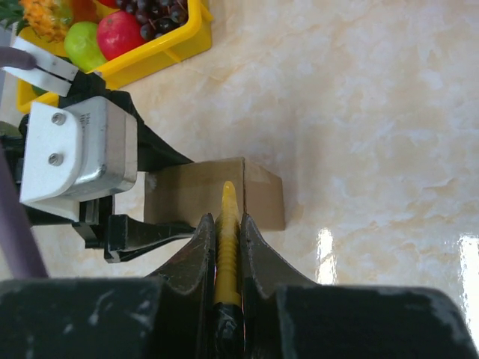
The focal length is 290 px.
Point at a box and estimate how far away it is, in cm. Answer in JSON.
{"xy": [185, 192], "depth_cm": 26.7}
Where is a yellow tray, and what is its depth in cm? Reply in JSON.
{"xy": [190, 39], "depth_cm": 37.7}
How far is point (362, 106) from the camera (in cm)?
31.0
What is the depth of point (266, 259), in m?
0.091
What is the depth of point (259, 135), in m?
0.359
